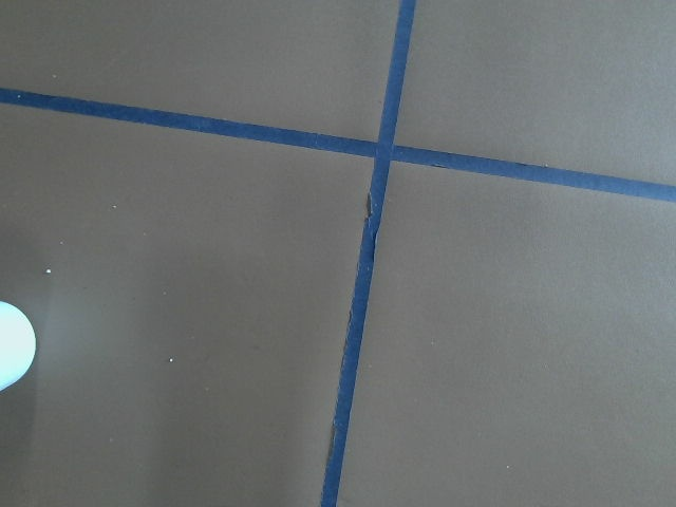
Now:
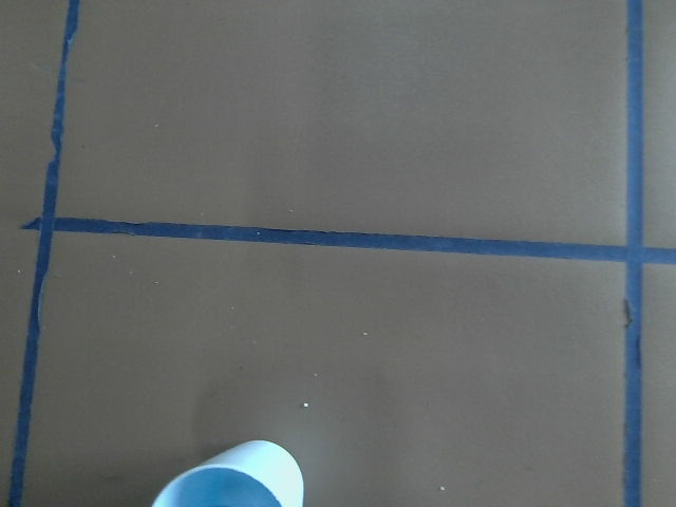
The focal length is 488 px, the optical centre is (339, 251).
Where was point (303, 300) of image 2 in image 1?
[57, 167]
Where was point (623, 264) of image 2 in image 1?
[372, 160]
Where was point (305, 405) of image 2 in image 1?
[48, 271]
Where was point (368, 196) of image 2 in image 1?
[132, 69]
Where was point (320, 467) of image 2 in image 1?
[58, 331]
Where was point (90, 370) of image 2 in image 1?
out of view
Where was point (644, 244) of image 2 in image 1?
[395, 142]
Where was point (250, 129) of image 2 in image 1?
out of view
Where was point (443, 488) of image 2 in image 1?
[171, 360]
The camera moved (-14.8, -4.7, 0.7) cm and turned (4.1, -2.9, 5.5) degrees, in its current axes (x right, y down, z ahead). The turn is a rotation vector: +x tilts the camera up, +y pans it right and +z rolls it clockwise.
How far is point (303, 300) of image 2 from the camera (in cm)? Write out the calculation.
Match in image 1: (57, 167)
Lens distortion: small
With the camera's turn undone = (57, 167) rotated by (-4.1, 2.9, -5.5) degrees = (86, 230)
Disparity in x = 86 − 303 = -217 px
Pixels from centre = 86 − 339 = -253 px
Depth = (focal length × move right − pixels from centre × move ahead) ÷ disparity = (488 × (-14.8) − (-253) × 0.7) ÷ (-217) = (-7222.4 − (-177.1)) ÷ (-217) = -7045.3 ÷ (-217) = 32.5 cm
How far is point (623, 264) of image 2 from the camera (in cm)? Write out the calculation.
Match in image 1: (372, 160)
Lens distortion: small
With the camera's turn undone = (372, 160) rotated by (-4.1, 2.9, -5.5) degrees = (389, 191)
Disparity in x = 389 − 623 = -234 px
Pixels from centre = 389 − 339 = 50 px
Depth = (focal length × move right − pixels from centre × move ahead) ÷ disparity = (488 × (-14.8) − 50 × 0.7) ÷ (-234) = (-7222.4 − 35) ÷ (-234) = -7257.4 ÷ (-234) = 31.0 cm
